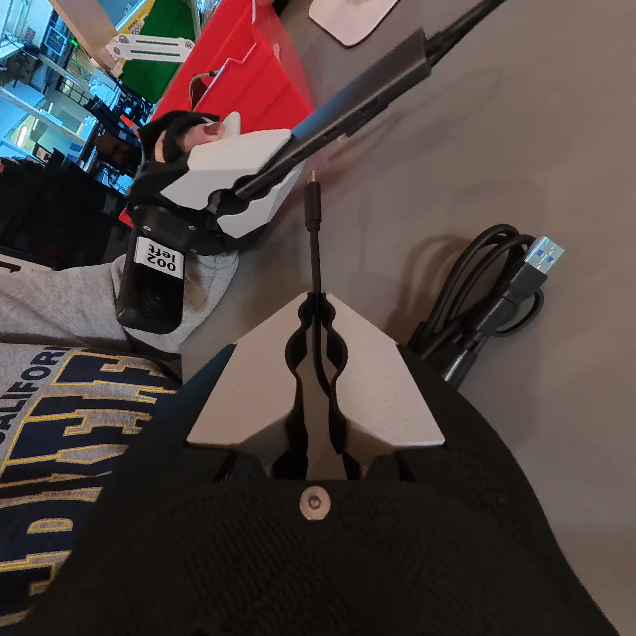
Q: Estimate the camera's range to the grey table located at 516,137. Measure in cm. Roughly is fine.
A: About 16 cm.
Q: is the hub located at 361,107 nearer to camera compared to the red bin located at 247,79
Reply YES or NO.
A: YES
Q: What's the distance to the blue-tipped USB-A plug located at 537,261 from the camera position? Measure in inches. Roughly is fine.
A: It's about 5 in away.
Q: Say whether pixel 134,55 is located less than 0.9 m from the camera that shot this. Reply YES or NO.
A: YES
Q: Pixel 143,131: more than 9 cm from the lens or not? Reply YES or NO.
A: YES
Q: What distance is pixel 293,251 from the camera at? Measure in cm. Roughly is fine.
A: It's roughly 27 cm from the lens.
